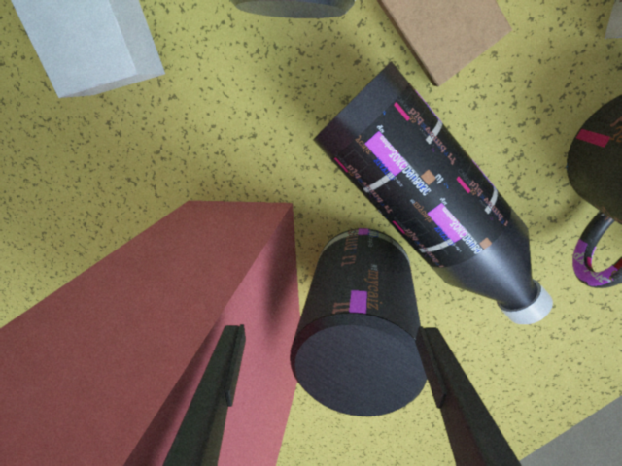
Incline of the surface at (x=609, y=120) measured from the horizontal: 88°
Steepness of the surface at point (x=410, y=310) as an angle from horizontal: 89°
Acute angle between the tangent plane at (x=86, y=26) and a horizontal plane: 0°
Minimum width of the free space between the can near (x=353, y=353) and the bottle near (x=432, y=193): 1.2 centimeters
